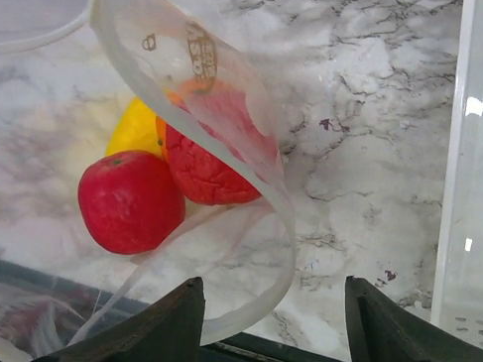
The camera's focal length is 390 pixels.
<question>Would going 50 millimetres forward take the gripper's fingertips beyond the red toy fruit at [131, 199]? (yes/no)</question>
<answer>No.</answer>
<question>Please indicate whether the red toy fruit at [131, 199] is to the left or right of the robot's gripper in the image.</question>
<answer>Left.</answer>
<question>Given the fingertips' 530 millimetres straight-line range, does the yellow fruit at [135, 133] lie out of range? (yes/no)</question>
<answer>No.</answer>
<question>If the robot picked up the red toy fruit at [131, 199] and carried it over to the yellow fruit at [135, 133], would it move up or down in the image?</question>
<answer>Up.</answer>
